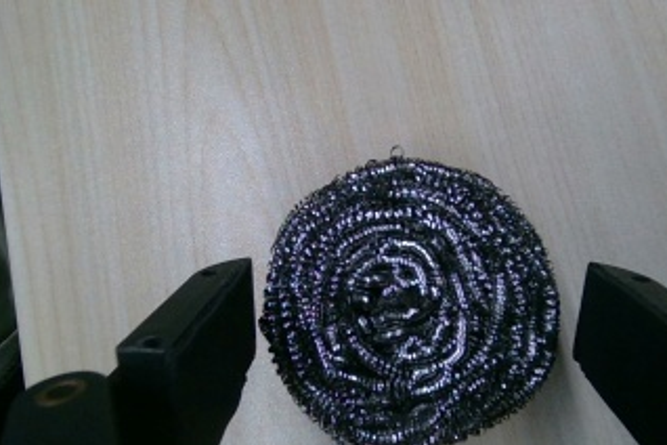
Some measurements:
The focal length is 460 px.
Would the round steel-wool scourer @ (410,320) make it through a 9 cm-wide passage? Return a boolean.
true
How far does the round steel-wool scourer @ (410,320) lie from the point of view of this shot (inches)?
3.2
